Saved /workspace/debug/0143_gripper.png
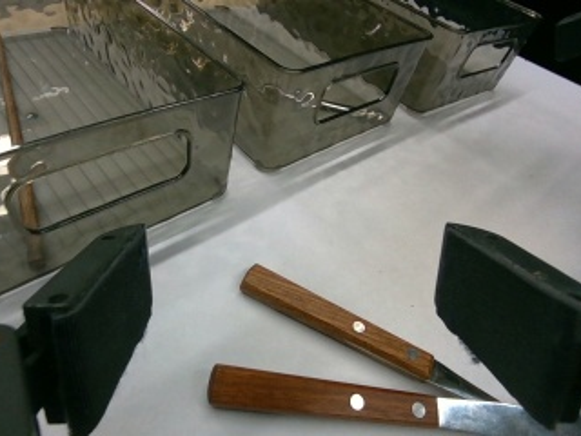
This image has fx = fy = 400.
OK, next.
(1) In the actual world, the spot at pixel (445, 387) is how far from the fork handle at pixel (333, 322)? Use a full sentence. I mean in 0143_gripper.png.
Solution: Going straight from the spot at pixel (445, 387) to the fork handle at pixel (333, 322) covers 5.9 centimeters.
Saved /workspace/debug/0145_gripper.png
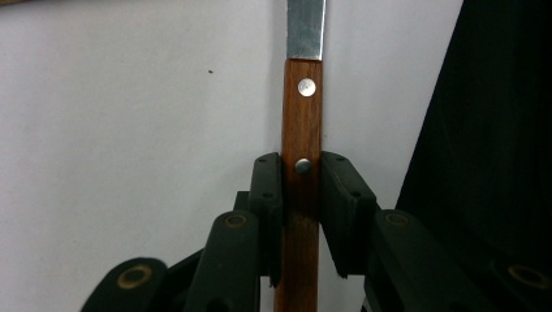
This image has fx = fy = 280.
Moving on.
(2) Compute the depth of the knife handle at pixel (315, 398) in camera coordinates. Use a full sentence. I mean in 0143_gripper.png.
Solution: The camera is separated from the knife handle at pixel (315, 398) by 16.6 centimeters.
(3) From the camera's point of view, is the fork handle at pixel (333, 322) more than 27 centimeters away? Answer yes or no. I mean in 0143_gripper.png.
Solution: No.
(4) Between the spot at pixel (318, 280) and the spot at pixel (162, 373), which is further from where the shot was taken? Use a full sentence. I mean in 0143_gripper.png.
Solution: Out of the spot at pixel (162, 373) and the spot at pixel (318, 280), the one further from the camera is the spot at pixel (318, 280).
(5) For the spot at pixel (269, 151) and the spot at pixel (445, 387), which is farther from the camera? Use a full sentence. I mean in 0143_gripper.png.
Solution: In terms of distance to the camera, between the spot at pixel (269, 151) and the spot at pixel (445, 387) the larger belongs to the spot at pixel (269, 151).
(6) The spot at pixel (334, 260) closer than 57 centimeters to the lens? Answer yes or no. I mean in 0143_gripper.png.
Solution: Yes.
